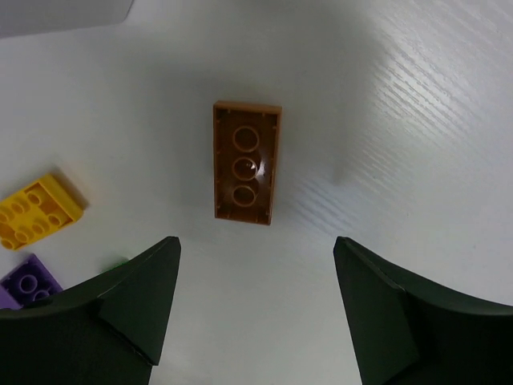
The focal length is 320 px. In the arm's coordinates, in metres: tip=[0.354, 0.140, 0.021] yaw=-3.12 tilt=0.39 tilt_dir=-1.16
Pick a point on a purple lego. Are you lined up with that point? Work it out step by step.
Purple lego: at (29, 282)
Spot straight below the gripper: (264, 213)
Gap right in the picture ≈ -0.175 m
Gap up in the picture ≈ -0.075 m
Picture right, in the arm's axes = (cos(yaw), sin(yaw)) = (cos(-3.12), sin(-3.12)) = (-1.000, -0.022)
Picture up, in the arm's axes = (-sin(yaw), cos(yaw)) = (0.022, -1.000)
Move = gap right × picture right + gap up × picture up = -0.175 × (-1.000, -0.022) + (-0.075) × (0.022, -1.000) = (0.173, 0.079) m
New position = tip + move = (0.354, 0.140) + (0.173, 0.079) = (0.527, 0.219) m
Distance to move = √(0.173² + 0.079²) = 0.190 m
Lined up (within 0.02 m)? 0.190 ≥ 0.02, so no
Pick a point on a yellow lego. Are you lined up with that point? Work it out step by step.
Yellow lego: at (42, 208)
Spot straight below the gripper: (264, 213)
Gap right in the picture ≈ -0.133 m
Gap up in the picture ≈ -0.005 m
Picture right, in the arm's axes = (cos(yaw), sin(yaw)) = (cos(-3.12), sin(-3.12)) = (-1.000, -0.022)
Picture up, in the arm's axes = (-sin(yaw), cos(yaw)) = (0.022, -1.000)
Move = gap right × picture right + gap up × picture up = -0.133 × (-1.000, -0.022) + (-0.005) × (0.022, -1.000) = (0.133, 0.008) m
New position = tip + move = (0.354, 0.140) + (0.133, 0.008) = (0.487, 0.148) m
Distance to move = √(0.133² + 0.008²) = 0.133 m
Lined up (within 0.02 m)? 0.133 ≥ 0.02, so no
